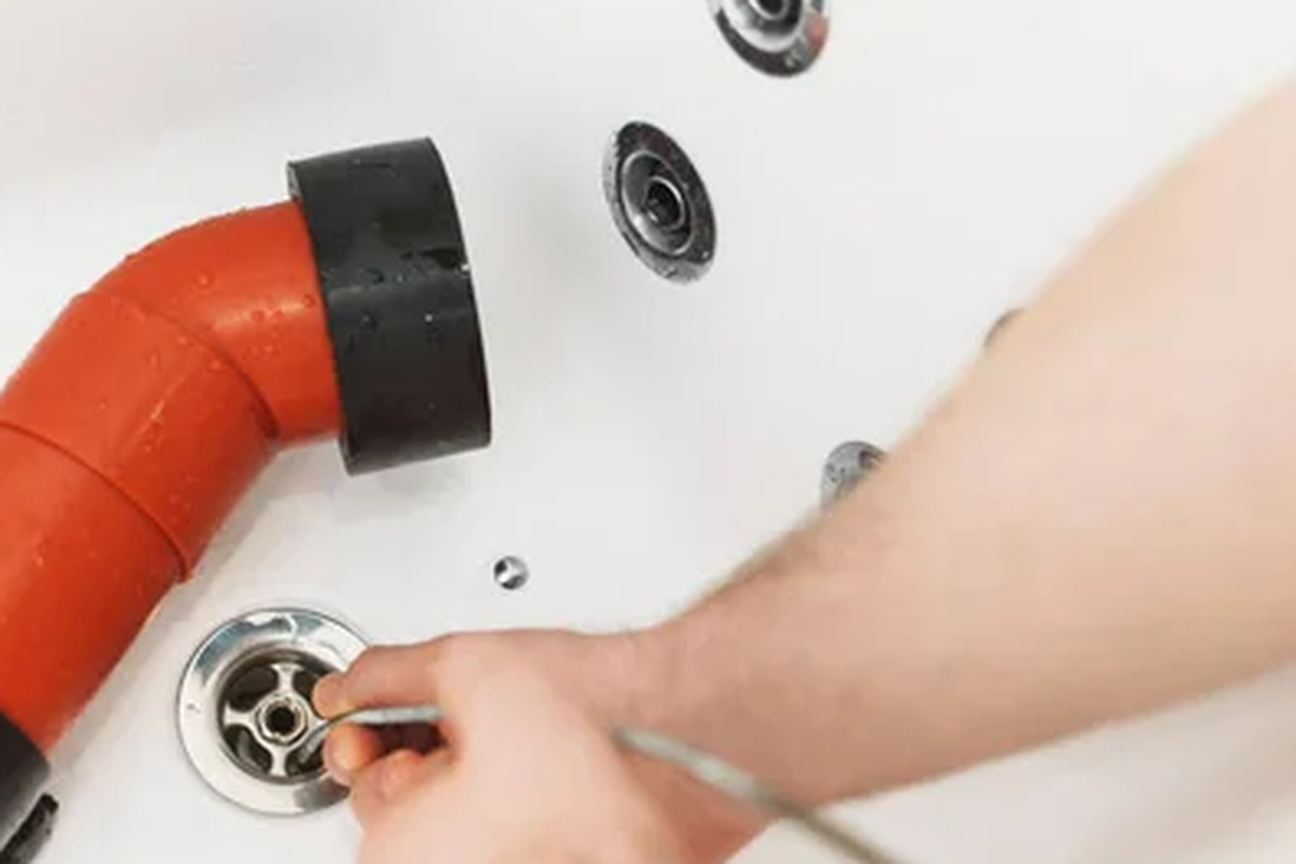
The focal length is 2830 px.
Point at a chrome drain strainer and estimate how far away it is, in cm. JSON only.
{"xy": [263, 708], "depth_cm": 97.2}
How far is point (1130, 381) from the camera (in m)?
0.682
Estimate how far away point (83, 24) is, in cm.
95.0
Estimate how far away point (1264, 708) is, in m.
0.694
